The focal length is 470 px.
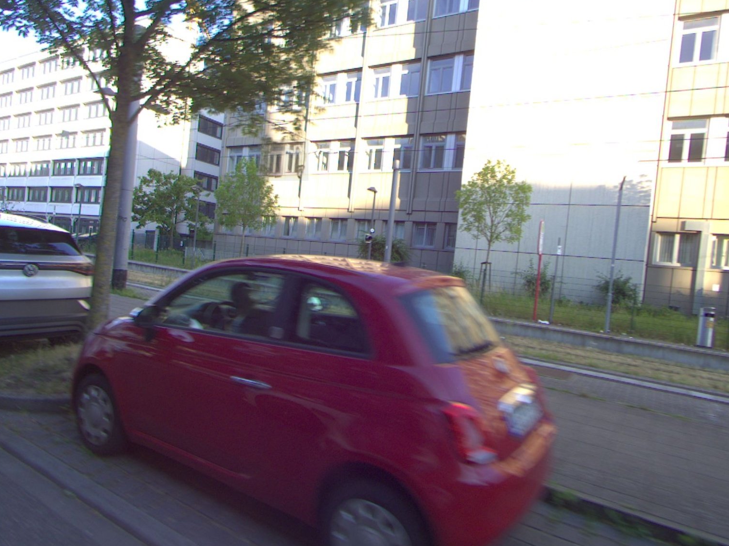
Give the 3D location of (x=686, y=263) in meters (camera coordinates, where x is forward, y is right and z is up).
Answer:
(22.16, 15.24, 0.42)

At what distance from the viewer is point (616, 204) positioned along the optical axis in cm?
2103

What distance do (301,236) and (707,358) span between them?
26.4 m

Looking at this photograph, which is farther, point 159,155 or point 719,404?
point 159,155

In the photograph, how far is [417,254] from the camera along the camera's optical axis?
29335 millimetres

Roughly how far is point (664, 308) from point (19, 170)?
75.9m

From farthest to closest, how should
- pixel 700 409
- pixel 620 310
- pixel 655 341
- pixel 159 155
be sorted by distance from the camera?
1. pixel 159 155
2. pixel 620 310
3. pixel 655 341
4. pixel 700 409

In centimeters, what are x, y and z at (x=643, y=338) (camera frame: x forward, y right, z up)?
(1532, 912, -205)

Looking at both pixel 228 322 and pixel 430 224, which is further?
pixel 430 224

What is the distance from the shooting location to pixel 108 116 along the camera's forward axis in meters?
4.92

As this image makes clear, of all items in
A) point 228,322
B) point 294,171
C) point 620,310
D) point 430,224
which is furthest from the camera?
point 294,171

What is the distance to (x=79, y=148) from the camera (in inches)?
2230

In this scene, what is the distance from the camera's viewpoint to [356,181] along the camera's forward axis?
3200 cm

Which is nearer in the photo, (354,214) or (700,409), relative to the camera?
(700,409)

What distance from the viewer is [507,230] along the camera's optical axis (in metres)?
20.2

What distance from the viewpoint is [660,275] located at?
73.4 ft

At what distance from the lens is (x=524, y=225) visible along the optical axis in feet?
75.9

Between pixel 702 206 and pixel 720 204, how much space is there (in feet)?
2.17

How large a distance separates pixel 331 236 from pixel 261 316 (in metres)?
30.7

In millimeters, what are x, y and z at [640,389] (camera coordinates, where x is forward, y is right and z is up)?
(6643, 3914, -1585)

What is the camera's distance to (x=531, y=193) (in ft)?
65.1

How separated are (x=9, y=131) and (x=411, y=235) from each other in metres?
65.1

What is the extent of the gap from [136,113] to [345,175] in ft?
92.6
